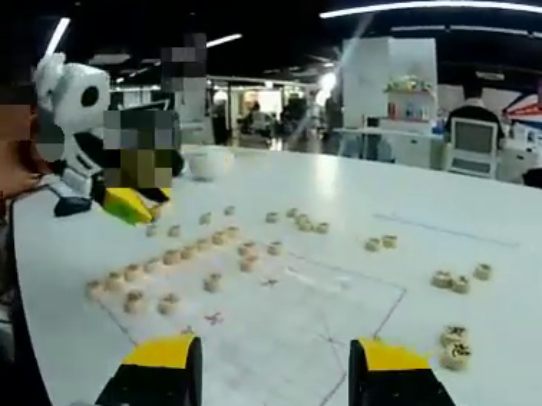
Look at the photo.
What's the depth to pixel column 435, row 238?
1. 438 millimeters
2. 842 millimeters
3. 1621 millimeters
1
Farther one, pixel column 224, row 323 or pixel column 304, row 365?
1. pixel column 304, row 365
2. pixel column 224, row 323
2
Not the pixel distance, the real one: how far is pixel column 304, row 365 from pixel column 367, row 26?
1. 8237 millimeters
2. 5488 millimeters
2
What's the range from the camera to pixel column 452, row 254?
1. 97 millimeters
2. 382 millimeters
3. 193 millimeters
2
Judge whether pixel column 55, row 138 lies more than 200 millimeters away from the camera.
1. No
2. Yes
2
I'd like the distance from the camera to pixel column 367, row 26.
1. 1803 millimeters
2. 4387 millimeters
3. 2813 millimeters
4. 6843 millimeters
2
